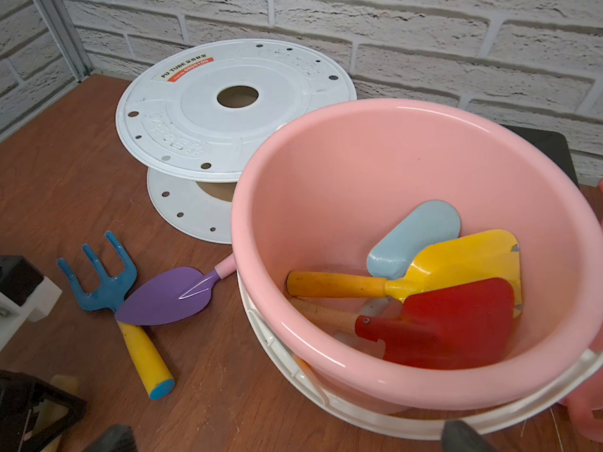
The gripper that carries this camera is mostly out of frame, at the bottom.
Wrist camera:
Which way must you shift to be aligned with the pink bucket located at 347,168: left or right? Right.
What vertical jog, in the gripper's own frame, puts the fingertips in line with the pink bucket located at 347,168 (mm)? Up 28mm.
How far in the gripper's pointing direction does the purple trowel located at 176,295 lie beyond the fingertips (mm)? 249mm.
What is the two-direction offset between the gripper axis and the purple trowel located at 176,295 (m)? Left 0.132m / down 0.111m.
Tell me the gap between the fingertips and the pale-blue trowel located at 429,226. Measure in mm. 250mm.
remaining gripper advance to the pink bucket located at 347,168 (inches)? 9.0in.
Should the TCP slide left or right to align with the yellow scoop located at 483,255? Right.
